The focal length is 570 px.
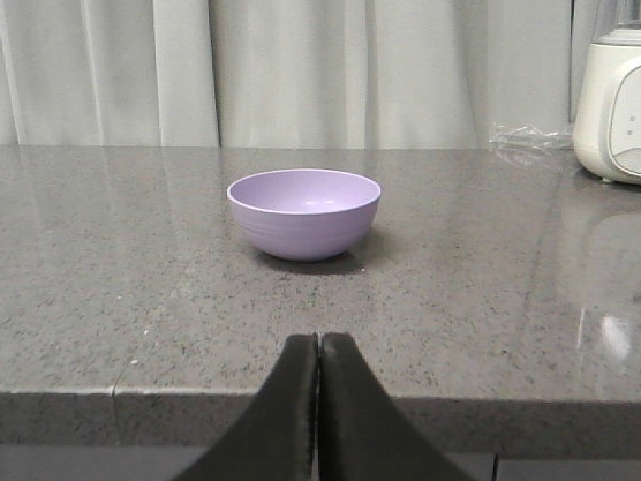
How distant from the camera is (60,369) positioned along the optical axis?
34.6cm

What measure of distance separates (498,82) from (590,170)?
246mm

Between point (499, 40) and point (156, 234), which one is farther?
point (499, 40)

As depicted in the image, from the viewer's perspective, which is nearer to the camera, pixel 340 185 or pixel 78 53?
pixel 340 185

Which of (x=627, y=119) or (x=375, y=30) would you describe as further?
(x=375, y=30)

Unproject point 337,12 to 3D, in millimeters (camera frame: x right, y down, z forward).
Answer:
(25, -346, 864)

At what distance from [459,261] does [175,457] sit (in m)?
0.276

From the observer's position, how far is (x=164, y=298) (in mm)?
431

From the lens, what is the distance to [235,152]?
884 mm

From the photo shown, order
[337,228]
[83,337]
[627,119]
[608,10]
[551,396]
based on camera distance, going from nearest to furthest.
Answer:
[551,396] < [83,337] < [337,228] < [627,119] < [608,10]

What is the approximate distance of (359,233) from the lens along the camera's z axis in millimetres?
471

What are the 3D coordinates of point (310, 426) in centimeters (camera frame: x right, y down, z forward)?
(-0.1, 2.7, 8.5)

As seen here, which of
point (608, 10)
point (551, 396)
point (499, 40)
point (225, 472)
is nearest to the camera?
point (225, 472)

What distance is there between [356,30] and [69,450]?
724mm

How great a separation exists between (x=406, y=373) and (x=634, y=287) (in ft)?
0.727

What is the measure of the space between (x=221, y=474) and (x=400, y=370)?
0.288 meters

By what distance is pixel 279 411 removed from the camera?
8.6cm

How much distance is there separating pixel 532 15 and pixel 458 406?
73.3cm

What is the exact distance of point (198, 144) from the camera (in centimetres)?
92.3

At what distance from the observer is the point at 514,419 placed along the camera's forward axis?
0.326 m

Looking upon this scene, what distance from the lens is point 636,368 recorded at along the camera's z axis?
1.143ft

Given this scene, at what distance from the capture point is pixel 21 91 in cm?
89.8

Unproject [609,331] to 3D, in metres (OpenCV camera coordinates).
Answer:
(0.194, 0.061, 0.387)
